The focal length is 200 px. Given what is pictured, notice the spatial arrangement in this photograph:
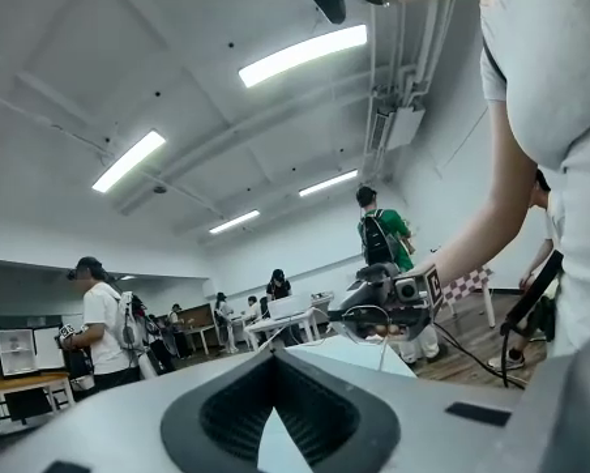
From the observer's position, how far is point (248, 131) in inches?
111.42

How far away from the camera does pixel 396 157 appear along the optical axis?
4.404 m

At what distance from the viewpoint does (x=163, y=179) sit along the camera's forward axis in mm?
2912

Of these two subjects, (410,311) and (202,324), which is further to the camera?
(202,324)

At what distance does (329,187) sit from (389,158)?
158.6cm

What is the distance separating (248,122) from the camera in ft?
8.611

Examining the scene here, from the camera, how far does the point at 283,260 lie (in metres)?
5.020

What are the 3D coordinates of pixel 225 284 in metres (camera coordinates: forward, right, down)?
(5.034, -1.892, 1.294)

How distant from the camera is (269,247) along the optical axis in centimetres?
512.8

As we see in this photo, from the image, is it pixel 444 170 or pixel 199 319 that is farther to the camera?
pixel 199 319

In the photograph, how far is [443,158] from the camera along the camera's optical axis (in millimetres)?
2900

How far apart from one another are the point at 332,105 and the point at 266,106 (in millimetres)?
963

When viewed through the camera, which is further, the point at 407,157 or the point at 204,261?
the point at 204,261

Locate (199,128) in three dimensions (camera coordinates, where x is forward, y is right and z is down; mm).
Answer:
(2540, -1367, -1630)

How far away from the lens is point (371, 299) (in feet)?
0.894

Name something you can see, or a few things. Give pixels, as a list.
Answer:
- glasses [366,315]

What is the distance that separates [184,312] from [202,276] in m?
1.155

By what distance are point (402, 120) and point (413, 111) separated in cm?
22.3
